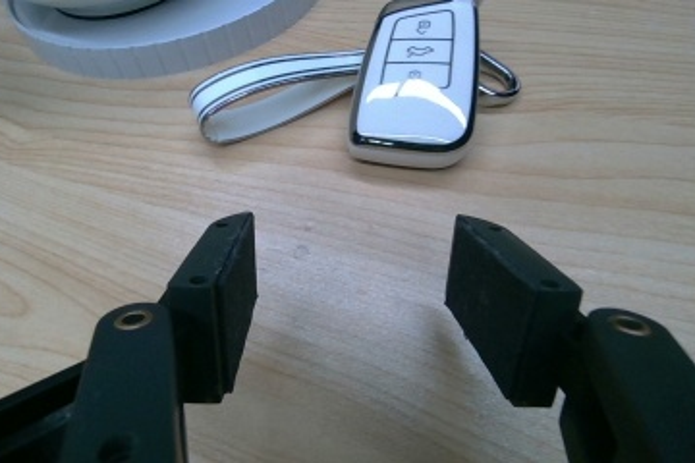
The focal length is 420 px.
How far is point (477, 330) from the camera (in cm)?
8.5
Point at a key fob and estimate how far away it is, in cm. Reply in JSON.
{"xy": [416, 89], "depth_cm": 13.7}
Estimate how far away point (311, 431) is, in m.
0.104
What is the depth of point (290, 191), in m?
0.145
